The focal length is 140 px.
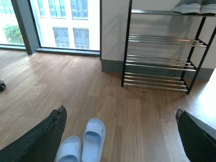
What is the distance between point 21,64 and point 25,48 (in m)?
0.484

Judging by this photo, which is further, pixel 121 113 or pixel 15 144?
pixel 121 113

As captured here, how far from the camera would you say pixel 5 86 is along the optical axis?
1.011 metres

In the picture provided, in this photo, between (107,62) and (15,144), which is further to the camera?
(107,62)

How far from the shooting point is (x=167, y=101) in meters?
0.888

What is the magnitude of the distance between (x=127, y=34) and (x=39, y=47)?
4.657ft

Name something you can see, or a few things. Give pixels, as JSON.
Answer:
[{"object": "shoe rack", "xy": [159, 61]}]

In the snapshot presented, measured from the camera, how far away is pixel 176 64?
1097 millimetres

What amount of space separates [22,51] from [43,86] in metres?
1.026

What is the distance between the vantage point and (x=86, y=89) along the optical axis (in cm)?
100.8

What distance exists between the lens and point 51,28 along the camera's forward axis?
1748 mm

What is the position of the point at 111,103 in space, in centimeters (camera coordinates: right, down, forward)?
(2.6, 13.4, 87.1)

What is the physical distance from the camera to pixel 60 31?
1.750 m

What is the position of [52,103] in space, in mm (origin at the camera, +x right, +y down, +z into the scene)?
(-359, 132, 877)

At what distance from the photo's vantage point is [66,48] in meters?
1.768

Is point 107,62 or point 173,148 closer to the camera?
point 173,148

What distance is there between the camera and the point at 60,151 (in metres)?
0.577

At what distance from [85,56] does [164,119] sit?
114.4 centimetres
